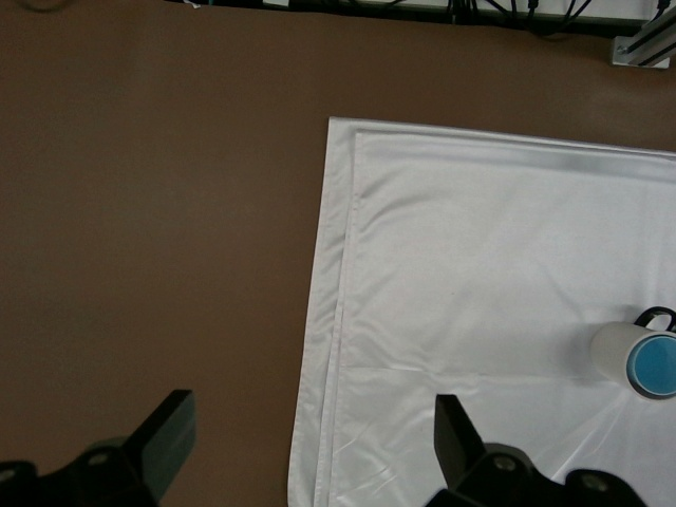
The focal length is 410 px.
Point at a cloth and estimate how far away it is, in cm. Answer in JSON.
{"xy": [477, 254], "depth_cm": 60.9}
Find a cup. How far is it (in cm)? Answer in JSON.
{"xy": [635, 356], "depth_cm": 52.2}
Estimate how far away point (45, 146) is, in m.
0.621
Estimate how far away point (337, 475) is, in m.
0.625
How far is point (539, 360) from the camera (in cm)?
61.2
